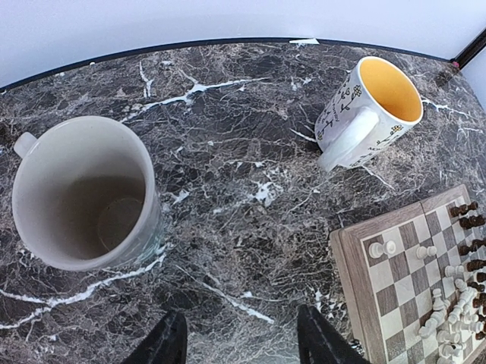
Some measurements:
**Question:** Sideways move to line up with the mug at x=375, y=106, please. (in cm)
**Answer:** Right by 12.4 cm.

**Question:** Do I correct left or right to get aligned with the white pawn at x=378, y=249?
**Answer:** Right.

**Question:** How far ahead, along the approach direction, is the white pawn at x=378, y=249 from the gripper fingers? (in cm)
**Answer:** 13.9 cm.

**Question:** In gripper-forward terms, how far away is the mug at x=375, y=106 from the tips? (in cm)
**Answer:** 15.8 cm.

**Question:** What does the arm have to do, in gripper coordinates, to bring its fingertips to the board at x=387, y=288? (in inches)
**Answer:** Right by 6.6 in / down by 4.8 in / forward by 4.5 in.

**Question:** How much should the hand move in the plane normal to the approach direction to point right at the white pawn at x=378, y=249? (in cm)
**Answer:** Right by 15.3 cm / down by 8.3 cm.

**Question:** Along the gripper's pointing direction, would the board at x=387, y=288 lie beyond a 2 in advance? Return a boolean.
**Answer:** True

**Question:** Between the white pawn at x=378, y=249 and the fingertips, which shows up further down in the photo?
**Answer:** The fingertips.

